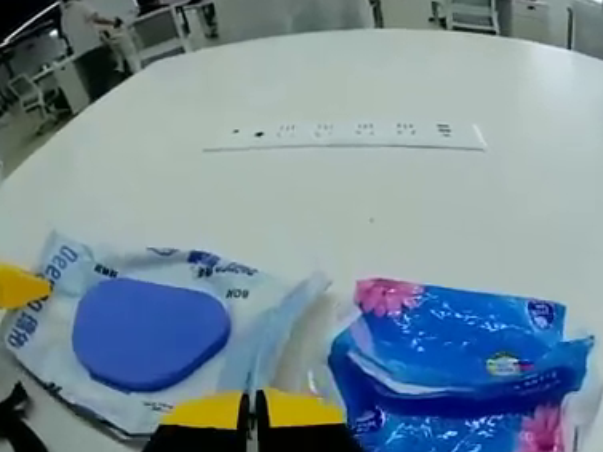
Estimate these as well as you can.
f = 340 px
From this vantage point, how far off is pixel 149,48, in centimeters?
~230.7 cm.
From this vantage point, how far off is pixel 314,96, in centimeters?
~42.0 cm.
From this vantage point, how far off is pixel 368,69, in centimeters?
~48.6 cm.
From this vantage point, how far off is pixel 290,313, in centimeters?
~16.1 cm.
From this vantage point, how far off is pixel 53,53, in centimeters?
~339.8 cm.
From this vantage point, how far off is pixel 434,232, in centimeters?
~22.0 cm.
